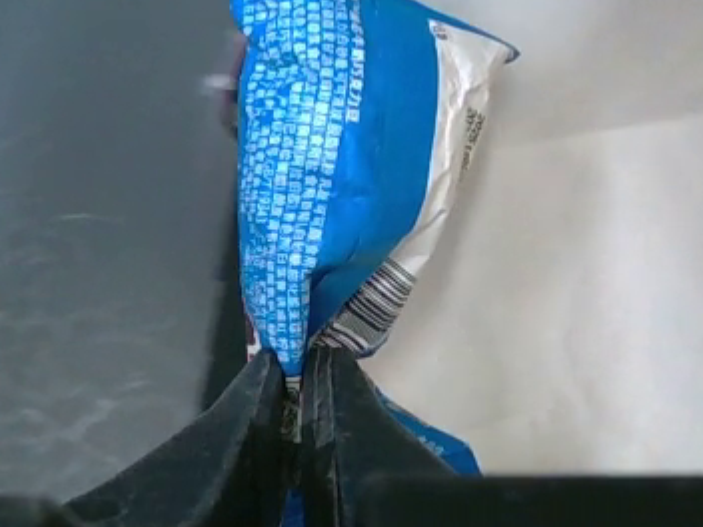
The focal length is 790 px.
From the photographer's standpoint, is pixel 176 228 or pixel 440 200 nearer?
pixel 440 200

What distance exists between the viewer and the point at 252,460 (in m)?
0.09

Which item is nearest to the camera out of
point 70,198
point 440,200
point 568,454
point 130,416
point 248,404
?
point 248,404

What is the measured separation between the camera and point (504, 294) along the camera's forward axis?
29.6 cm

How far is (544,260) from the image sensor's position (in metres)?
0.30

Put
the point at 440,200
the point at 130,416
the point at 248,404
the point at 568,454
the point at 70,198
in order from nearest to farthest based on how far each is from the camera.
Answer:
1. the point at 248,404
2. the point at 440,200
3. the point at 568,454
4. the point at 130,416
5. the point at 70,198

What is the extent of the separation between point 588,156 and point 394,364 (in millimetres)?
110

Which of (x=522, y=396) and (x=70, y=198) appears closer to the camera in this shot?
(x=522, y=396)

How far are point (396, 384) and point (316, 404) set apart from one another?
7.15 inches

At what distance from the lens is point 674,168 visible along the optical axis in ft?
0.95

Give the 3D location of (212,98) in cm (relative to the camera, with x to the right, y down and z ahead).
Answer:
(-7.1, -8.4, 40.1)

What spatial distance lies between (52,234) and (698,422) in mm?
309

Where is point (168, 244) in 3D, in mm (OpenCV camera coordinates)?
(-86, -9, 368)

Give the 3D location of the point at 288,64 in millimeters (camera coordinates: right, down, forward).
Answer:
(-11, -34, 133)

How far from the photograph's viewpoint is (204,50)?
42.0cm

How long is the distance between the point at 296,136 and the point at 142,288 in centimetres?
24.8

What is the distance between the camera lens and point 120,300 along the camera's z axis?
363 millimetres

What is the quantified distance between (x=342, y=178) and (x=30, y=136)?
0.36 m

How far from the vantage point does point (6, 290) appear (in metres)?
0.39

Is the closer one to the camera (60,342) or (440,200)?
(440,200)

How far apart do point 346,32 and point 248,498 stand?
0.08m

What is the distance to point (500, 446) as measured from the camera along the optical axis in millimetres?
271

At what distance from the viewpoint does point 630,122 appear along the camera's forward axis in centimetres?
29.5
